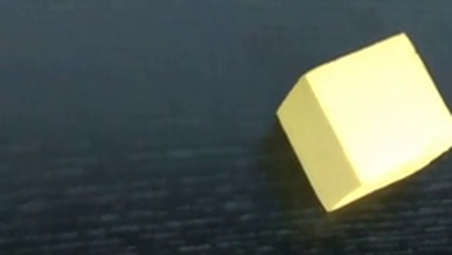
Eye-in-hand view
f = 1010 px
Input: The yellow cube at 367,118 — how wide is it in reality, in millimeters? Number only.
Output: 49
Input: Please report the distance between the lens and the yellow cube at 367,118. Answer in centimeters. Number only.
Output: 29.5
